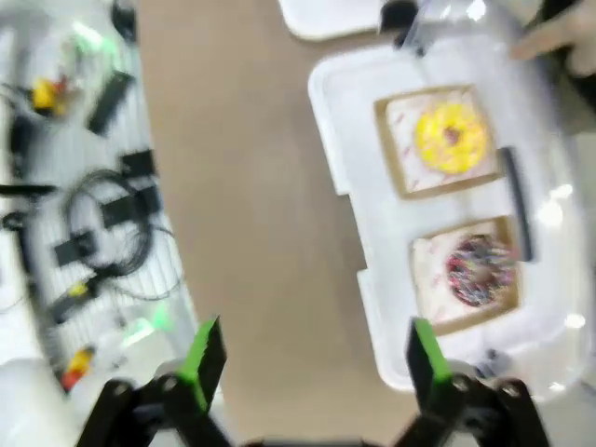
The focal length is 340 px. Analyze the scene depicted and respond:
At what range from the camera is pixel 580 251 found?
38.0cm

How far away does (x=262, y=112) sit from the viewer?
0.441 meters

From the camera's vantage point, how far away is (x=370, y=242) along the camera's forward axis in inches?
16.72

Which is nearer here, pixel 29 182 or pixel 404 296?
pixel 404 296

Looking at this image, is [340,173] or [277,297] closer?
[340,173]

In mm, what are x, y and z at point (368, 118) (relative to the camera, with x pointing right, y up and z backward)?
(90, 145, -417)

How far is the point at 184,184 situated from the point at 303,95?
0.206 meters

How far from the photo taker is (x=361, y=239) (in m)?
0.417

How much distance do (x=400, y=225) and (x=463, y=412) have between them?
35.6 cm

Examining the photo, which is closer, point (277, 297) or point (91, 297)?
point (277, 297)

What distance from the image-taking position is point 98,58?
618 mm

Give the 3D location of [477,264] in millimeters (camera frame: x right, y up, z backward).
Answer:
(219, -41, -375)

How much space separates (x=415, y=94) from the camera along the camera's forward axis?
0.397 metres

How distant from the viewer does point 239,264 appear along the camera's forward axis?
45.5 cm

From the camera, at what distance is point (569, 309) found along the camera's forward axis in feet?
1.285

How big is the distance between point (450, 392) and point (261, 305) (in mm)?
385

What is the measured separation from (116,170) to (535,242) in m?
0.761

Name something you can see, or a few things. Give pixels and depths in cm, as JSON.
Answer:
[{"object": "dark sprinkled donut", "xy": [480, 268], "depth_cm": 37.5}, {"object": "yellow donut", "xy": [452, 137], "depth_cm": 37.9}]
